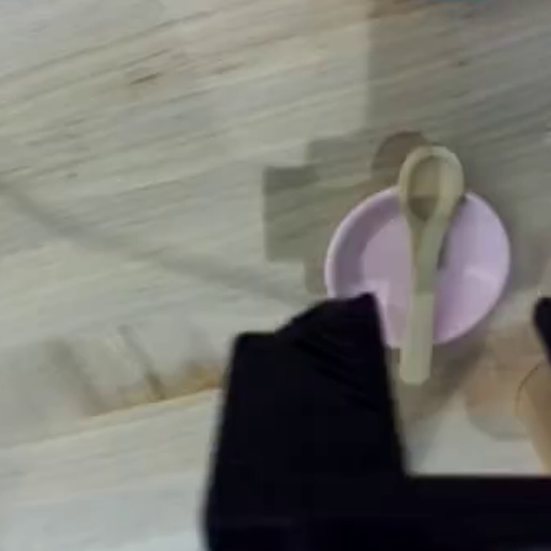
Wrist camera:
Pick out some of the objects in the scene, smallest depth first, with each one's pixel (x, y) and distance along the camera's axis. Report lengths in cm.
1. wooden spoon: [431, 178], 23.8 cm
2. pink bowl: [369, 250], 25.9 cm

